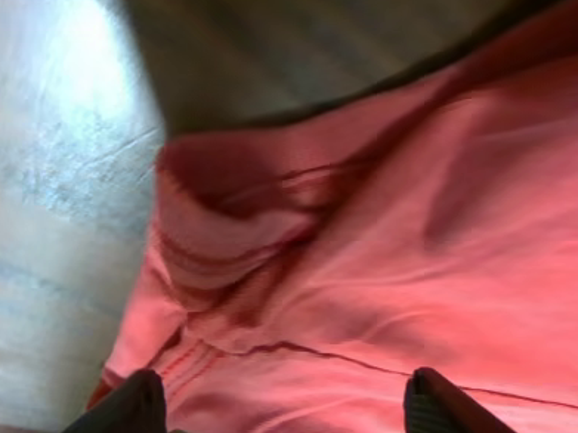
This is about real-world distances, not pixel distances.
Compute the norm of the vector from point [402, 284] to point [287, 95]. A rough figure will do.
55 mm
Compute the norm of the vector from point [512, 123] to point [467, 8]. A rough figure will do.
22 mm
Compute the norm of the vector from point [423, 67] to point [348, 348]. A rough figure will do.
78 mm
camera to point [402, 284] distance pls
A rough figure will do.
116 mm
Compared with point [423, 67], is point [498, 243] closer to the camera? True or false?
False
